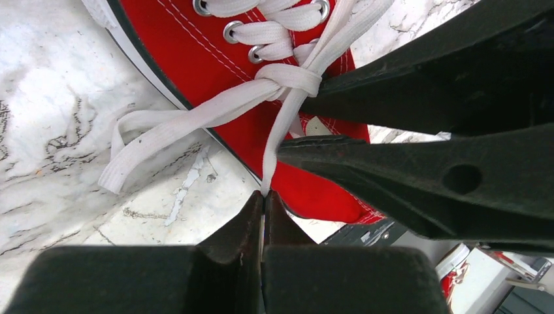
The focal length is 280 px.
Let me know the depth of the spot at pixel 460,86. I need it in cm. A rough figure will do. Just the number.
10
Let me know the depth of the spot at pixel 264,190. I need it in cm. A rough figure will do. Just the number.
14
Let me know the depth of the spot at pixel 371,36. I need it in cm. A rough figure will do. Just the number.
20
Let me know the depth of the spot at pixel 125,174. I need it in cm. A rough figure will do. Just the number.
12
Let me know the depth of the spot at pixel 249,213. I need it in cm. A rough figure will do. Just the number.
11
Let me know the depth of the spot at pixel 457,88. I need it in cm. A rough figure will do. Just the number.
10
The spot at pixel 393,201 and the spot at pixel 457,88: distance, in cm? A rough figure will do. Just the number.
5
